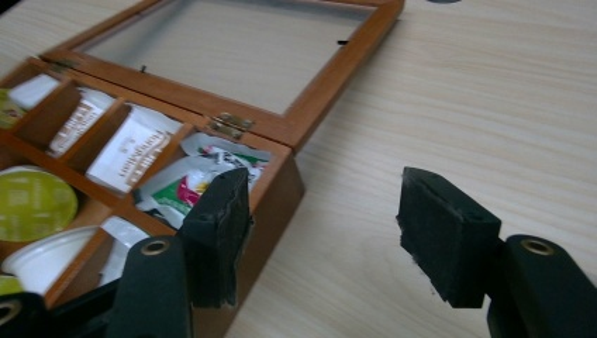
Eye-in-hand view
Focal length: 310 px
Estimate the camera's range to point (220, 297). (Unit: centimeters) Reply in plain English. Answer: In this image, the depth of point (220, 297) is roughly 7.5 centimetres.
I want to know how far point (64, 279) is from point (221, 71). (Unit: centimeters) Reply in plain English. Answer: Point (64, 279) and point (221, 71) sit about 20.2 centimetres from each other.
I need to know if point (580, 213) is closer than 40 centimetres to the camera. True or false? Answer: True.
